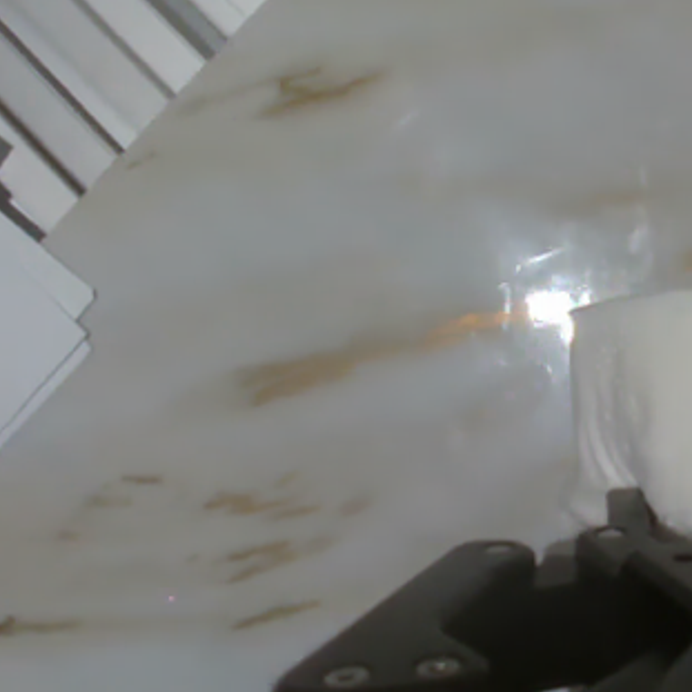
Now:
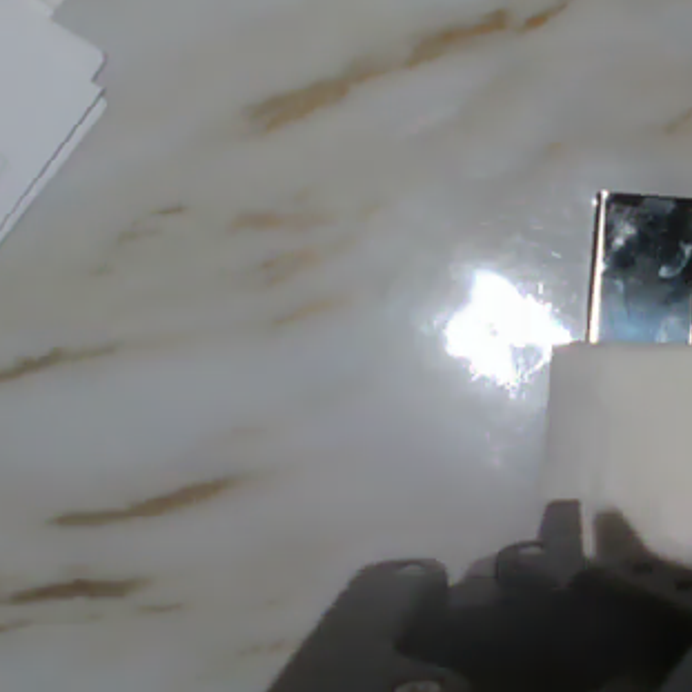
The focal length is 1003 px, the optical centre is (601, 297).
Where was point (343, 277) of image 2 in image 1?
[320, 579]
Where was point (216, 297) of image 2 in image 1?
[182, 582]
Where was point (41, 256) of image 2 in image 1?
[4, 510]
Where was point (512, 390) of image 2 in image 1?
out of view
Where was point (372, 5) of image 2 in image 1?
[385, 273]
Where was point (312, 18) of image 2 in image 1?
[319, 280]
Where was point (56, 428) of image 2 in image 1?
out of view
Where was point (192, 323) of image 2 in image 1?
[153, 608]
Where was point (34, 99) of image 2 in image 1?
[15, 333]
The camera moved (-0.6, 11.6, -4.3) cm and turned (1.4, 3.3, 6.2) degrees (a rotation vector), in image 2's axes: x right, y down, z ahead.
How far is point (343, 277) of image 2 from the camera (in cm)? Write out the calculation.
In image 1: (320, 579)
Lens distortion: small
With the camera's turn undone = (320, 579) rotated by (-1.4, -3.3, -6.2) degrees = (289, 643)
Parallax in y = 643 - 277 = 366 px
Pixels from centre = 643 - 297 = 346 px
Depth = (focal length × move down - pixels from centre × move ahead) / parallax = (1003 × 11.6 - 346 × (-4.3)) / 366 = (11634.8 - (-1487.8)) / 366 = 13122.6 / 366 = 35.9 cm
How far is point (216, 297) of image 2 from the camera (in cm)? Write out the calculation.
In image 1: (182, 582)
Lens distortion: small
With the camera's turn undone = (182, 582) rotated by (-1.4, -3.3, -6.2) degrees = (145, 665)
Parallax in y = 665 - 297 = 368 px
Pixels from centre = 665 - 297 = 368 px
Depth = (focal length × move down - pixels from centre × move ahead) / parallax = (1003 × 11.6 - 368 × (-4.3)) / 368 = (11634.8 - (-1582.4)) / 368 = 13217.2 / 368 = 35.9 cm
